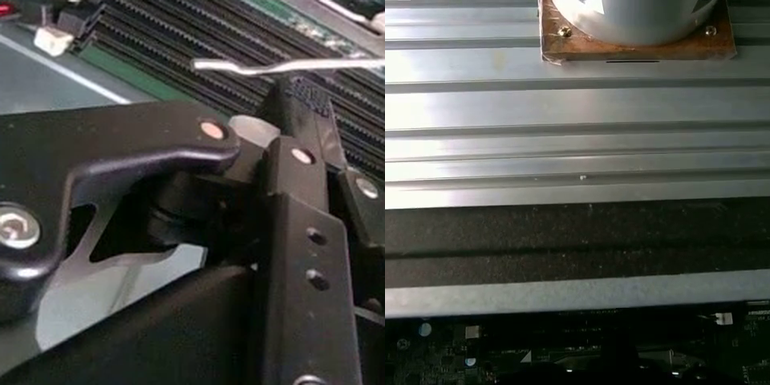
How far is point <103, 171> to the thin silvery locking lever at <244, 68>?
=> Approximately 0.101 meters.
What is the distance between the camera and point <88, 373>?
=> Approximately 0.065 meters.
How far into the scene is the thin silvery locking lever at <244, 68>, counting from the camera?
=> Approximately 0.184 meters.
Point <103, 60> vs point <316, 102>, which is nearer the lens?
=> Point <316, 102>.
